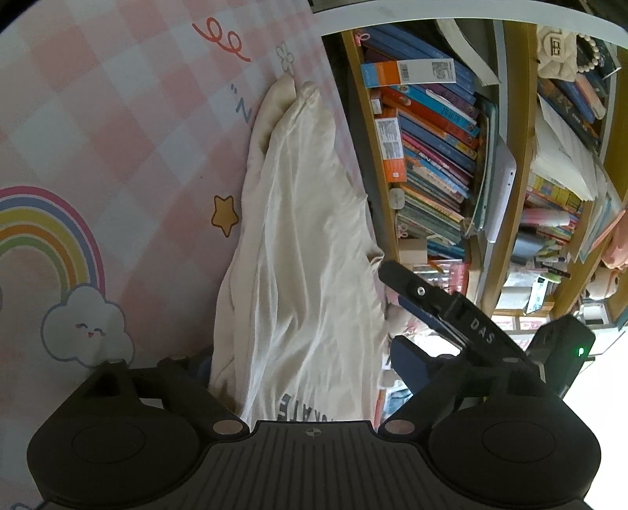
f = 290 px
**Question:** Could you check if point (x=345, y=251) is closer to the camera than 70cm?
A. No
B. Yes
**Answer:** B

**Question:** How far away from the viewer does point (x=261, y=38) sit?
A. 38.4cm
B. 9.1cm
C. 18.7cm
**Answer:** C

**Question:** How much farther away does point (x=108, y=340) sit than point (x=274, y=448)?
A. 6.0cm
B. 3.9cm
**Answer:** B

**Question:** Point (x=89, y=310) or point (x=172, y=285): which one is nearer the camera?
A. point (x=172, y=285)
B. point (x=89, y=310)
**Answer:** B

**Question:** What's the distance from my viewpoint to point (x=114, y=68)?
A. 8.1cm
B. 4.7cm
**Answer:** A

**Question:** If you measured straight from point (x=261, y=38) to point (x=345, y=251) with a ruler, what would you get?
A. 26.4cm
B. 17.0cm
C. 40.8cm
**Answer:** A

